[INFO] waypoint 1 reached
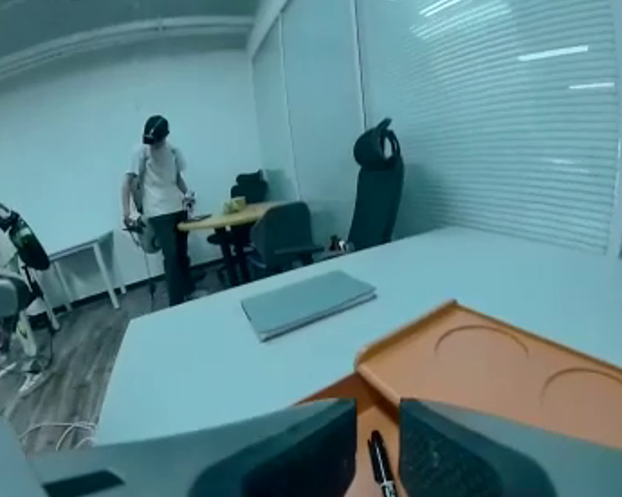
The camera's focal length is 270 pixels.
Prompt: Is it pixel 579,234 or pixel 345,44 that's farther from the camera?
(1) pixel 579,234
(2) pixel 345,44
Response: 2

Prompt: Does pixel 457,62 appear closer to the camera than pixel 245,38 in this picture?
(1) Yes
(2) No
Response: 1

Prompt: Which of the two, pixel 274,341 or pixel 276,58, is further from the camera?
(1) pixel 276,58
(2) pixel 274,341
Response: 1

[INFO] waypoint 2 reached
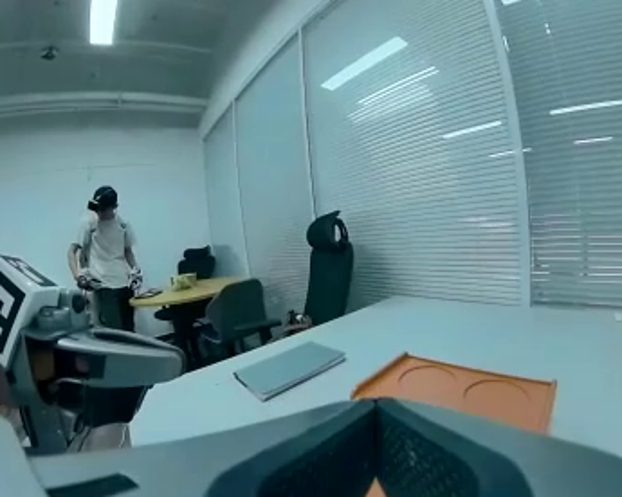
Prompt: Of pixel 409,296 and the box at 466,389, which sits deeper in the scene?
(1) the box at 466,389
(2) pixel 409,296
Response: 2

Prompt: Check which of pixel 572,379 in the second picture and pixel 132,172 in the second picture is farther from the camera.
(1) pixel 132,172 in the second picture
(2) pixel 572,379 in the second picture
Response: 1

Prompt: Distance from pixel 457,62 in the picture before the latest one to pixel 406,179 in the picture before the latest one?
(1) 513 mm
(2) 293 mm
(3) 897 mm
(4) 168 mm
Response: 1

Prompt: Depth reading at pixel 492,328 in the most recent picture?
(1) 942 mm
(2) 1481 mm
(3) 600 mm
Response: 3

